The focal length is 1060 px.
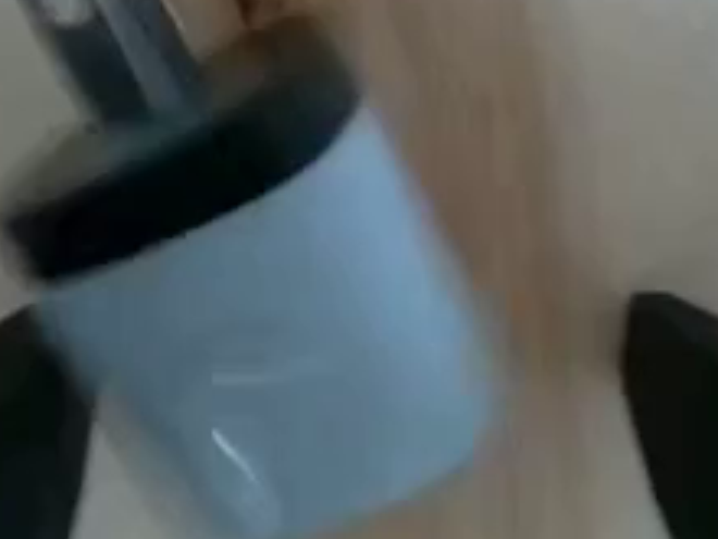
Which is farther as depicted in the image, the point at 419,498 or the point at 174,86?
the point at 419,498

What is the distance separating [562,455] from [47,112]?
66 millimetres

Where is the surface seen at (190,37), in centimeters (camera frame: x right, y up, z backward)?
(-1.6, 2.2, -10.0)

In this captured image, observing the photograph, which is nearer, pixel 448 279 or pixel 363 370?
pixel 363 370

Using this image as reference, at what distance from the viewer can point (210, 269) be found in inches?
3.11

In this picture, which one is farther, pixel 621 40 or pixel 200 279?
pixel 621 40

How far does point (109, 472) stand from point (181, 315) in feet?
0.14

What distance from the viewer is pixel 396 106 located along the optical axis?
104 millimetres

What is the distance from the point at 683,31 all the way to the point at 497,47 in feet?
0.06

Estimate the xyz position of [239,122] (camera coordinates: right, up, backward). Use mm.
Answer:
(-9, 11, -77)

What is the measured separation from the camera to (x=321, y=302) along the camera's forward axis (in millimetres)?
83

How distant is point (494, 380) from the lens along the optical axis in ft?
0.38

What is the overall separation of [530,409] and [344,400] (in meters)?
0.04

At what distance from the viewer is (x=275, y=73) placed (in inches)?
3.24

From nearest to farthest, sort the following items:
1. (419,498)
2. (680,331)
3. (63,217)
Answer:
(63,217), (680,331), (419,498)

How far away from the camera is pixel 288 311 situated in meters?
0.08

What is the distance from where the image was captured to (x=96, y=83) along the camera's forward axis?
0.09 m

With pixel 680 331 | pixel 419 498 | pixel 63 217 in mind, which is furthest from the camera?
pixel 419 498

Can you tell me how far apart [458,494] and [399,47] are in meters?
0.05

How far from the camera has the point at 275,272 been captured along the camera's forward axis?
0.08 meters

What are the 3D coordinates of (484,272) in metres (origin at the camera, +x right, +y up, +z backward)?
(0.013, 0.000, -0.111)

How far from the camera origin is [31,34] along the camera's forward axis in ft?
0.32
